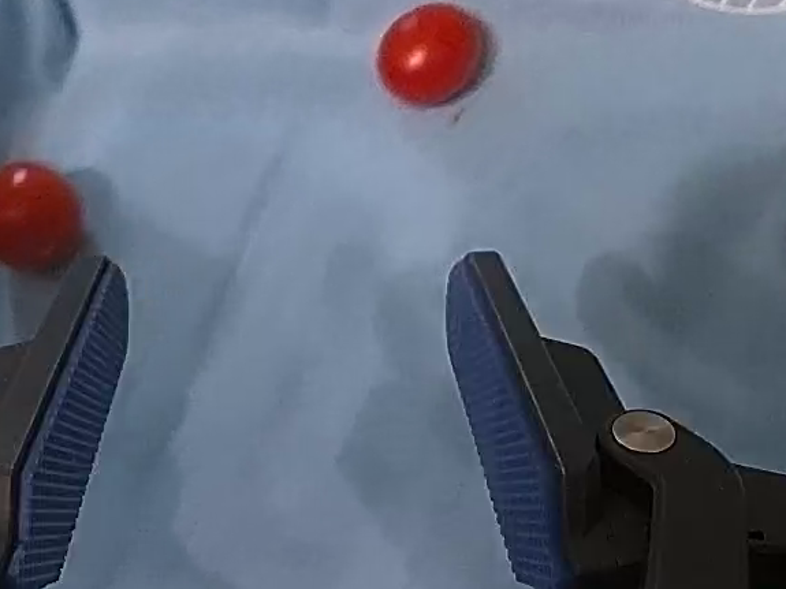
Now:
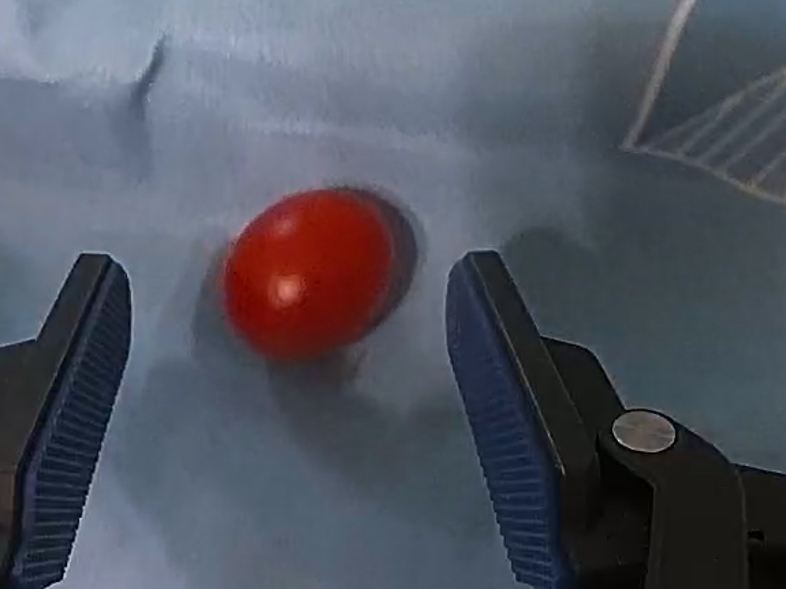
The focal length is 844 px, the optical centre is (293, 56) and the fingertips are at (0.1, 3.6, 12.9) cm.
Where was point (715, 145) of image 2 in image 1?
out of view
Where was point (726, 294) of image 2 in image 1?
[685, 63]
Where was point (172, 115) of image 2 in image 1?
out of view
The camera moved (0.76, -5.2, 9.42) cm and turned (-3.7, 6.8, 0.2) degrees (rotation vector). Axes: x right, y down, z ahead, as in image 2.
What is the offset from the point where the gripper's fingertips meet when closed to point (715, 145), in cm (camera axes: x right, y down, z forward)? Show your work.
Same point in image 1: out of view, so can't triangulate
Estimated depth: about 12.6 cm
Right of the camera: about 6.9 cm
Down from the camera: about 1.5 cm
Offset = (right, down, depth) - fingertips = (6.9, 1.5, 12.6) - (0.1, 3.6, 12.9) = (6.8, -2.1, -0.3) cm
Is that point where the fingertips would close? no
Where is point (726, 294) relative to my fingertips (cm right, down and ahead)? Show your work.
Same point in image 1: (685, 63)
Lens distortion: too large to triangulate
Estimated depth: about 12.3 cm
Right of the camera: about 7.2 cm
Down from the camera: about 3.9 cm
Offset = (right, down, depth) - fingertips = (7.2, 3.9, 12.3) - (0.1, 3.6, 12.9) = (7.1, 0.3, -0.6) cm
Is that point where the fingertips would close? no
